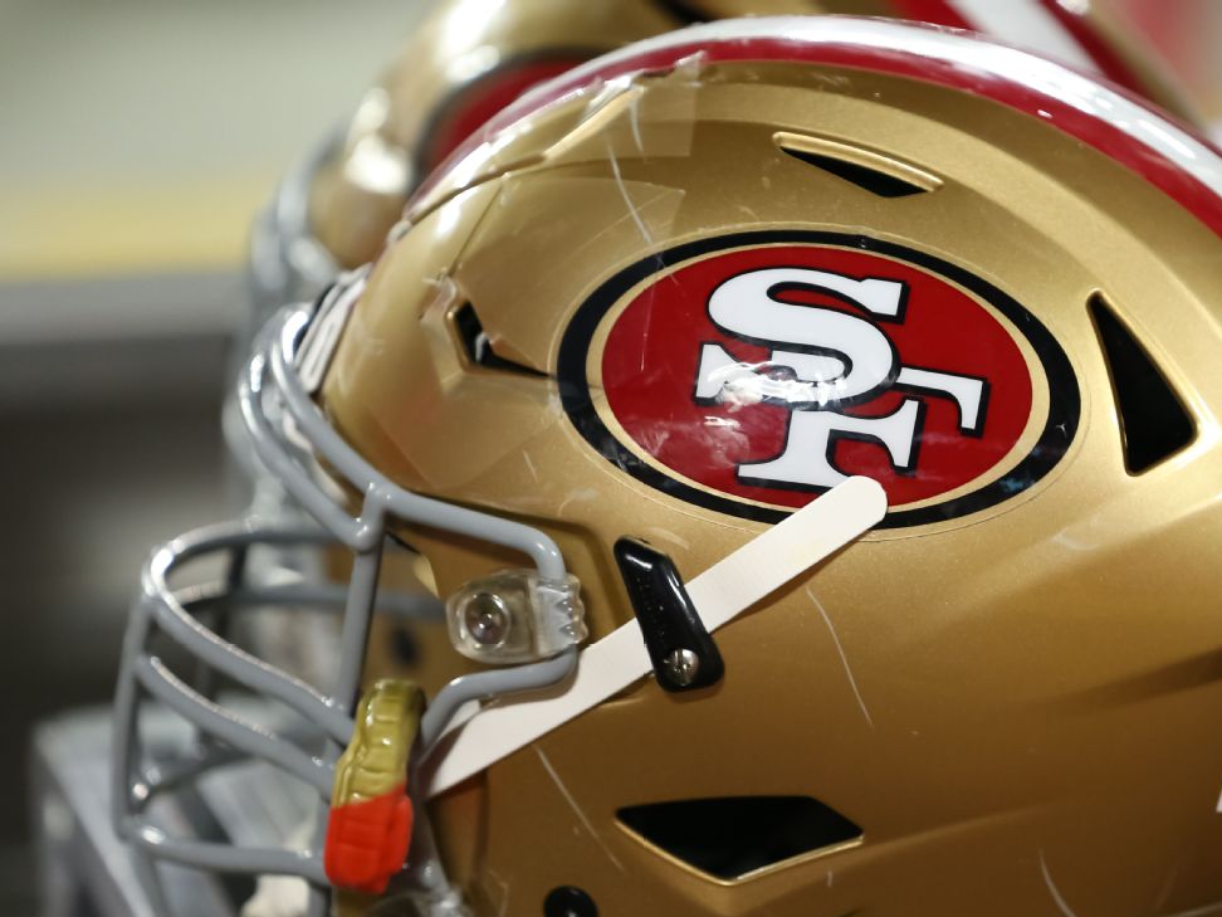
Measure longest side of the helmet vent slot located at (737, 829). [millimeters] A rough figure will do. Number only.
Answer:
64
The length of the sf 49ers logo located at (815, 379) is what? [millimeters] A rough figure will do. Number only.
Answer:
129
